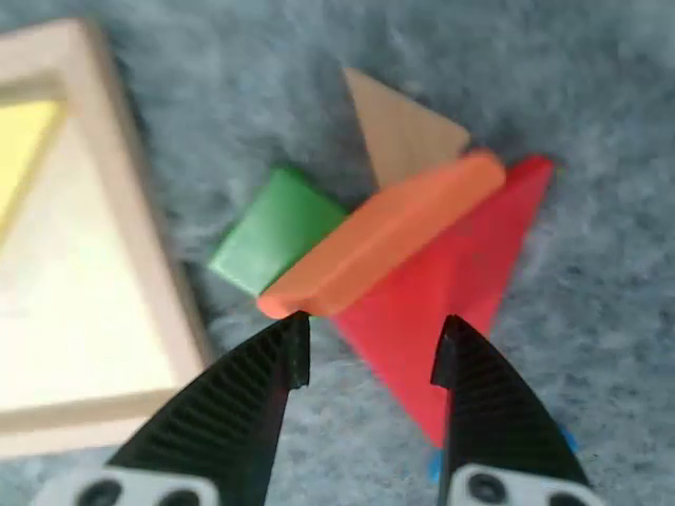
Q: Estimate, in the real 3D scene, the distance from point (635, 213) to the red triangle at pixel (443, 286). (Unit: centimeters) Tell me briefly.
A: Estimated: 5.3 cm.
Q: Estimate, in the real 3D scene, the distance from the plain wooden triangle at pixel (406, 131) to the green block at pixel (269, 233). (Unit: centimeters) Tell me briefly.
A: Estimated: 4.5 cm.
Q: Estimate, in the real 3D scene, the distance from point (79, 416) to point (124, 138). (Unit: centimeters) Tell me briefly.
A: Estimated: 10.0 cm.
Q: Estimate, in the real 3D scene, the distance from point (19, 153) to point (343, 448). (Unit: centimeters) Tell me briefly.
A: Estimated: 13.5 cm.
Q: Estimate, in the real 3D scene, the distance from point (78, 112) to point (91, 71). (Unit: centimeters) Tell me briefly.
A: Estimated: 1.1 cm.
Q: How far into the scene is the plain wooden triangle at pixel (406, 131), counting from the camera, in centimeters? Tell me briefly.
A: I'd estimate 12.0 cm.
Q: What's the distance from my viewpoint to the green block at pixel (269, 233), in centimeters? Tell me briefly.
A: Approximately 13.0 cm.
